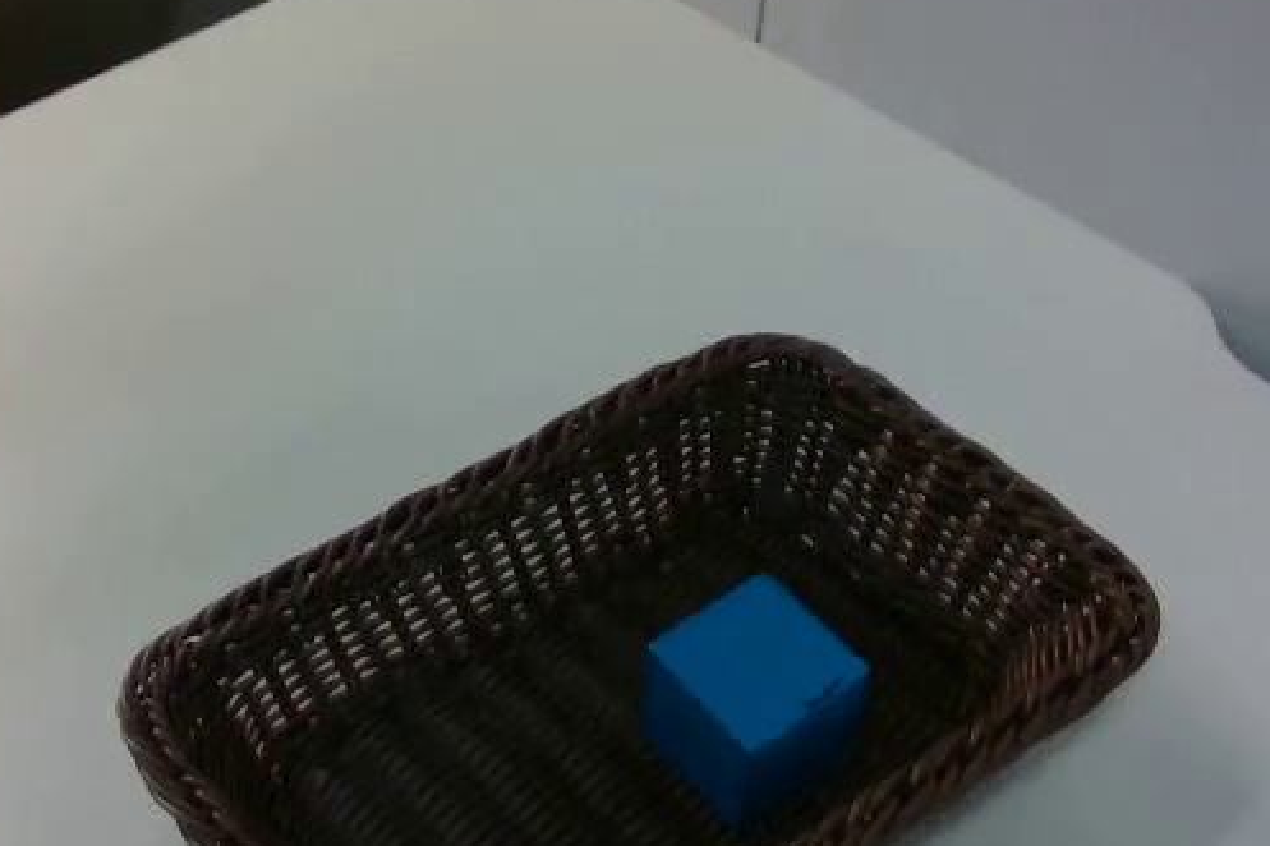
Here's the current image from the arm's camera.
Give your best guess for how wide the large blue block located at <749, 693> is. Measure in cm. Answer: 6.8
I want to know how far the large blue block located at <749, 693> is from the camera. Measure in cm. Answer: 47.9
